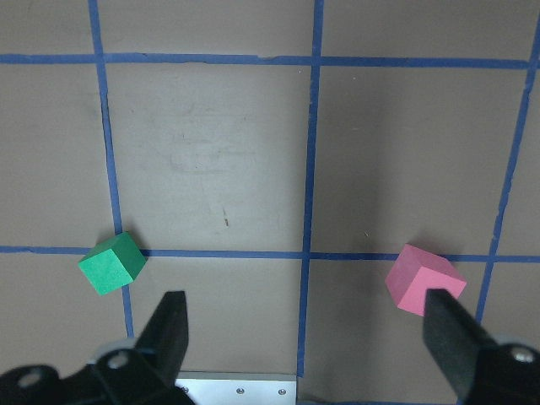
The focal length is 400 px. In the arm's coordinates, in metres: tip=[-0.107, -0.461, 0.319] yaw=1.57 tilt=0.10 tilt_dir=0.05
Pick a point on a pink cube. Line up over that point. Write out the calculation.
Pink cube: at (418, 270)
Going straight down, the gripper lands at: (290, 152)
Gap right in the image ≈ 0.144 m
Gap up in the image ≈ -0.129 m
Image right, in the arm's axes = (cos(yaw), sin(yaw)) = (cos(1.57), sin(1.57)) = (0.001, 1.000)
Image up, in the arm's axes = (-sin(yaw), cos(yaw)) = (-1.000, 0.001)
Move = gap right × image right + gap up × image up = 0.144 × (0.001, 1.000) + (-0.129) × (-1.000, 0.001) = (0.129, 0.144) m
Target = tip + move = (-0.107, -0.461) + (0.129, 0.144) = (0.022, -0.317) m
Length of the move = √(0.129² + 0.144²) = 0.193 m
Lined up before moving (within 0.02 m)? 0.193 ≥ 0.02, so no
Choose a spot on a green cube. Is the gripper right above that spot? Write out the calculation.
Green cube: at (115, 261)
Going straight down, the gripper lands at: (290, 152)
Gap right in the image ≈ -0.204 m
Gap up in the image ≈ -0.116 m
Image right, in the arm's axes = (cos(yaw), sin(yaw)) = (cos(1.57), sin(1.57)) = (0.001, 1.000)
Image up, in the arm's axes = (-sin(yaw), cos(yaw)) = (-1.000, 0.001)
Move = gap right × image right + gap up × image up = -0.204 × (0.001, 1.000) + (-0.116) × (-1.000, 0.001) = (0.116, -0.204) m
Target = tip + move = (-0.107, -0.461) + (0.116, -0.204) = (0.009, -0.665) m
Length of the move = √(0.116² + (-0.204)²) = 0.235 m
Lined up (within 0.02 m)? 0.235 ≥ 0.02, so no
